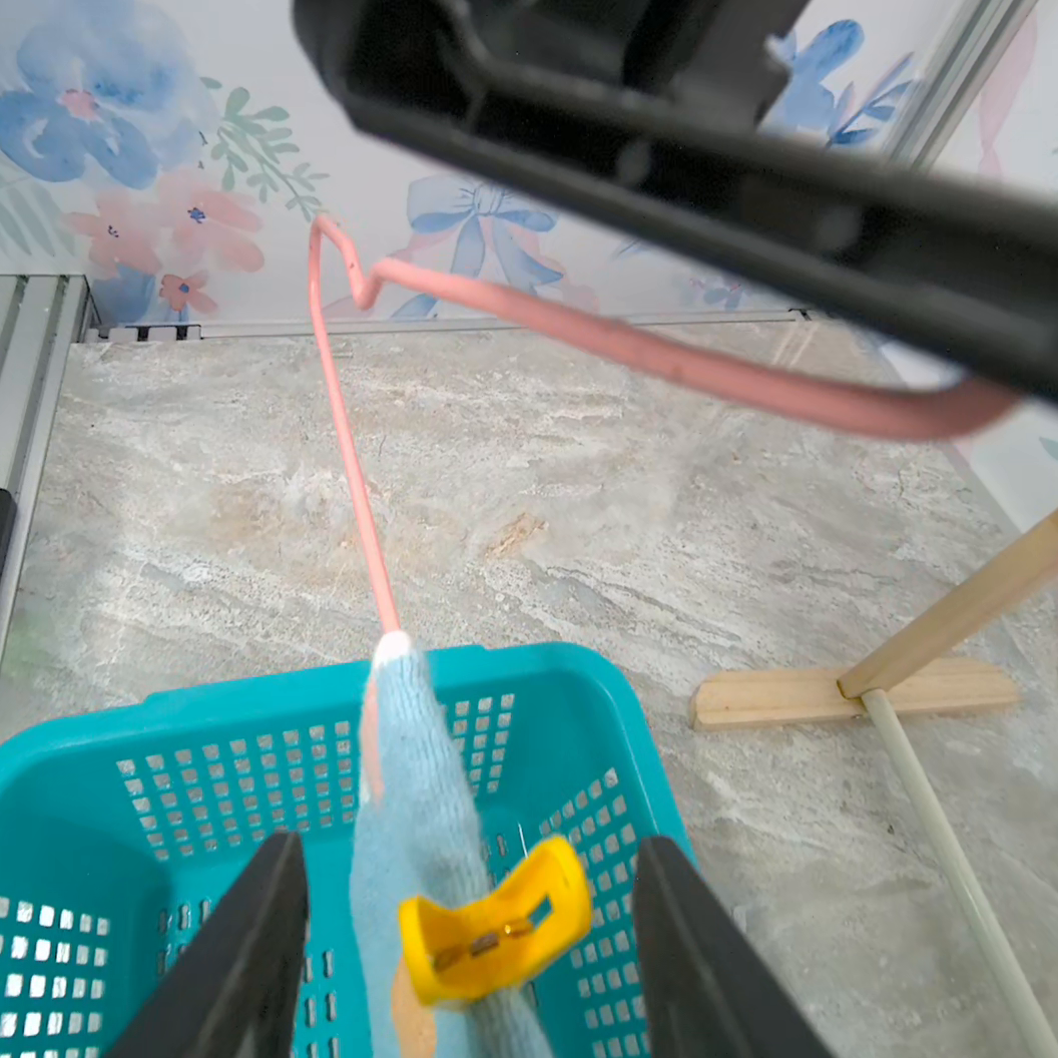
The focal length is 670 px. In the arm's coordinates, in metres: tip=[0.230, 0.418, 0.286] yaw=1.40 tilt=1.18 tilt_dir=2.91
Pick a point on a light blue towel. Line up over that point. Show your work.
Light blue towel: at (411, 767)
Spot straight below the gripper: (387, 1029)
Error right in the picture ≈ -0.011 m, after correcting for the viewing angle (in raw pixels, the point is right of the landing spot)
Error up in the picture ≈ 0.026 m
Picture right, in the arm's axes = (cos(yaw), sin(yaw)) = (cos(1.40), sin(1.40)) = (0.170, 0.985)
Picture up, in the arm's axes = (-sin(yaw), cos(yaw)) = (-0.985, 0.170)
Move = error right × picture right + error up × picture up = -0.011 × (0.170, 0.985) + 0.026 × (-0.985, 0.170) = (-0.027, -0.006) m
Goal = tip + move = (0.230, 0.418) + (-0.027, -0.006) = (0.203, 0.412) m
Distance to move = √((-0.027)² + (-0.006)²) = 0.028 m
Lined up before the move (within 0.02 m)? 0.028 ≥ 0.02, so no
